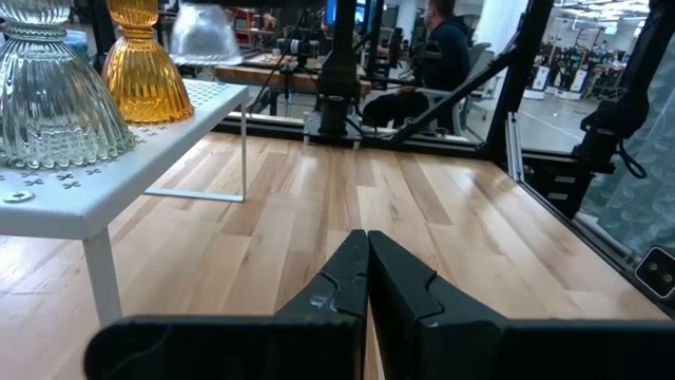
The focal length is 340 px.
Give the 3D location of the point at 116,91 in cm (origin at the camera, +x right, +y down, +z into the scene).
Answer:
(-16.4, -7.4, 24.8)

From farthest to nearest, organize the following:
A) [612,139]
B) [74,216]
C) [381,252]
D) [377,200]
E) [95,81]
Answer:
[612,139] → [377,200] → [95,81] → [74,216] → [381,252]

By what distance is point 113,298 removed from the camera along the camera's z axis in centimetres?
16.7

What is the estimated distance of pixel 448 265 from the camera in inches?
14.88

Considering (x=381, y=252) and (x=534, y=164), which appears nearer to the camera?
(x=381, y=252)

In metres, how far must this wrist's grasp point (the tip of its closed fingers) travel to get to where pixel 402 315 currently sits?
0.043

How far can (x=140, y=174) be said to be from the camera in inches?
7.21

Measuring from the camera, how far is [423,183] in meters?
0.571

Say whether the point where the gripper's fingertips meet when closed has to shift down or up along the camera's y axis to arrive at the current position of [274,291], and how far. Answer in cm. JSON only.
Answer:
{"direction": "down", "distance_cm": 7.2}

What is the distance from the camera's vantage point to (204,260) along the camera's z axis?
1.114 ft

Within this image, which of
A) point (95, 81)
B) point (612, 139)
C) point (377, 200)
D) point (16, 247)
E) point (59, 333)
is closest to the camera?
point (95, 81)

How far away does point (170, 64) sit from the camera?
10.58 inches

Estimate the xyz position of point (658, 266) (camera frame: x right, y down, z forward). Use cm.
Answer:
(37.5, 8.7, 39.8)

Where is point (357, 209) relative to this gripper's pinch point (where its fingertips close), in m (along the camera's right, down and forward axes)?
(0.013, 0.003, 0.354)

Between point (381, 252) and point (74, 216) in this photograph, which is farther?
point (74, 216)

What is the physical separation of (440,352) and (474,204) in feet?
1.679

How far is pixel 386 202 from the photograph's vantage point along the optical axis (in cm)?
49.3

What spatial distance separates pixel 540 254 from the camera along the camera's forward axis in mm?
421

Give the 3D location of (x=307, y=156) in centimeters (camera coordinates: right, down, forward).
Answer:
(-5.9, -6.5, 61.7)

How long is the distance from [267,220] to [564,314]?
32.9 centimetres

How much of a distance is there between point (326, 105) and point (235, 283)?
0.469 metres

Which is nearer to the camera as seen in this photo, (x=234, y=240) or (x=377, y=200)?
(x=234, y=240)

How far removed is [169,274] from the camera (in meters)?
0.317

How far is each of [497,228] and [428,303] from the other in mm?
443

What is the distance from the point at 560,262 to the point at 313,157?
15.88 inches

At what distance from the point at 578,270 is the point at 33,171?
50.0cm

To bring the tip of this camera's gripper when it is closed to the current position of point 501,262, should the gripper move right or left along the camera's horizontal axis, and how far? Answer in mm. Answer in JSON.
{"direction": "right", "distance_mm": 177}
